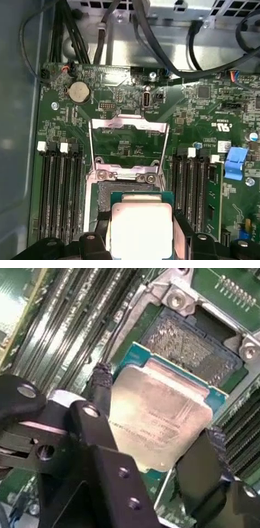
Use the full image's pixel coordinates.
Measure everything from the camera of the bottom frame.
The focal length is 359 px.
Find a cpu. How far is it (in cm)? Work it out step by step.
Position in the image: (161, 413)
Endpoints: (111, 388), (196, 438)
Span in the image = √((196 − 111)² + (438 − 388)²) = 99 px
Actual span ≈ 4.2 cm
Distance = focal length × actual span / span in the image = 359 × 4.2 / 99 = 15.2 cm
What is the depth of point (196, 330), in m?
0.179
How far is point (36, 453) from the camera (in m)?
0.104
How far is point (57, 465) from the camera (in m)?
0.108
